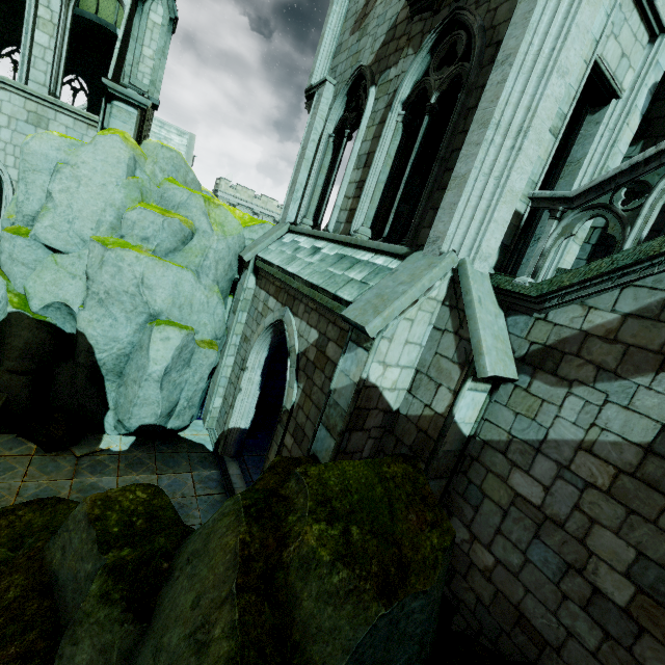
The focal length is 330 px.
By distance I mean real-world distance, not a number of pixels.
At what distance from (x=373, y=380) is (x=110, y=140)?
9.79 metres

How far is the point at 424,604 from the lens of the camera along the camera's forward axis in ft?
11.1

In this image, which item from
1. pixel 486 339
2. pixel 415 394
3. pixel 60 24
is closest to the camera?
pixel 486 339

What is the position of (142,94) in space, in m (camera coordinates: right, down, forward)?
(-5.51, -6.93, 9.66)

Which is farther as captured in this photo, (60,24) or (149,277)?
(60,24)

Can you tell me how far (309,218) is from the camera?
33.4 feet

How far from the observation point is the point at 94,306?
348 inches

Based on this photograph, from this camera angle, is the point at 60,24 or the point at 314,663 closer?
the point at 314,663

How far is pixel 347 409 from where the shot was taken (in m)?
5.15

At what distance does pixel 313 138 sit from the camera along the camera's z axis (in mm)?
10242

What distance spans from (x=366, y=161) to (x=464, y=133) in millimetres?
2836

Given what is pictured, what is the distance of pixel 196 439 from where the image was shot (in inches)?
439

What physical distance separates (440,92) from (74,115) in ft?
44.5

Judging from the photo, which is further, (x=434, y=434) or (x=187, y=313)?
(x=187, y=313)

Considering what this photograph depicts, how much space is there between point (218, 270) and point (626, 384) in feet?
31.7

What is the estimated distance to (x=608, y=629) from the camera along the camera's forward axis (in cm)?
360

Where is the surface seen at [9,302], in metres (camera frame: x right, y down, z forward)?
(-8.65, -0.79, 8.91)

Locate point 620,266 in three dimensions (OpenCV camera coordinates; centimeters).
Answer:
(337, -77, 389)

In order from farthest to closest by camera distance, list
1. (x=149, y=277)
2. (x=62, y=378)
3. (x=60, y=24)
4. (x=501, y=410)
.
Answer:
(x=60, y=24), (x=62, y=378), (x=149, y=277), (x=501, y=410)

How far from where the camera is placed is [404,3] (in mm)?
7715

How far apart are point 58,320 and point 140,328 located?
267 centimetres

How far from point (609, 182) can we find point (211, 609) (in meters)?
6.35

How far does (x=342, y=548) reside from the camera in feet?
10.8
